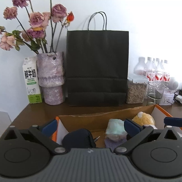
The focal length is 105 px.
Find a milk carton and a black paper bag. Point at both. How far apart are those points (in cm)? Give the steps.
Milk carton: pixel (32, 82), depth ≈ 44.4 cm
Black paper bag: pixel (97, 67), depth ≈ 41.1 cm
Gap across the image ≈ 31.4 cm
Depth gap = 44.4 − 41.1 = 3.3 cm
Straight-line distance = √(gap across the image² + depth gap²) = √(31.4² + 3.3²) = 31.6 cm
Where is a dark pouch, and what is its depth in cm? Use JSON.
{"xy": [78, 138], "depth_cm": 20.5}
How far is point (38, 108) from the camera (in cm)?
44.0
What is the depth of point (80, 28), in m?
0.438
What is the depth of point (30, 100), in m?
0.472
